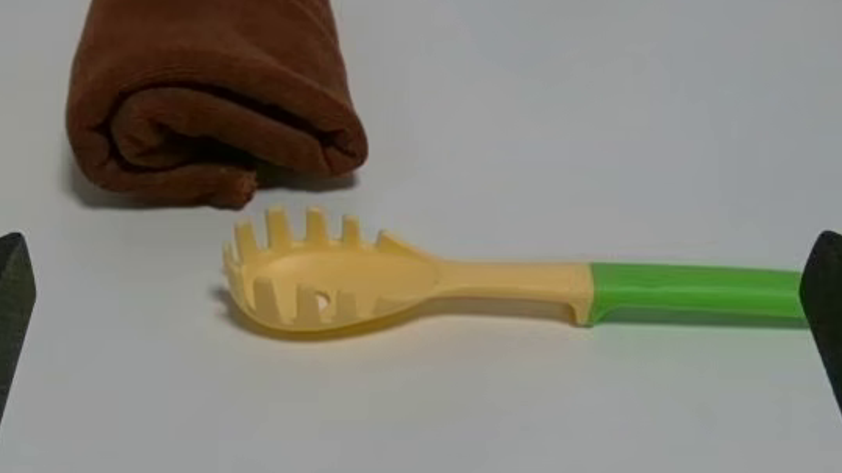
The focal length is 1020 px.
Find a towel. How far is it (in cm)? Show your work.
Pixel: (211, 97)
Edge pixels: (75, 56), (341, 56)
Size in pixels = 341 − 75 = 266 px
Real size ≈ 8.6 cm
Depth = focal length × real size ÷ size in pixels = 1020 × 8.6 ÷ 266 = 33.0 cm
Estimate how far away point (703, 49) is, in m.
0.411
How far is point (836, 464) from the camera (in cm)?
24.7
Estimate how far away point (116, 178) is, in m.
0.322
